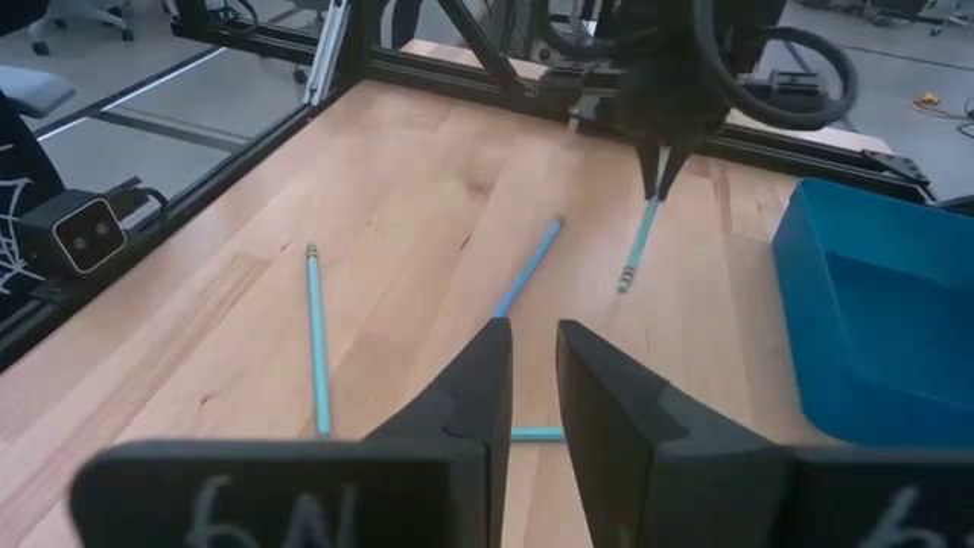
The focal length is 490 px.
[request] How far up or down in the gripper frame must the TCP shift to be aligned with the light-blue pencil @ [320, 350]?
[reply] down 11.2cm
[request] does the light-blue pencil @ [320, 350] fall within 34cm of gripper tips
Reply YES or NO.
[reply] YES
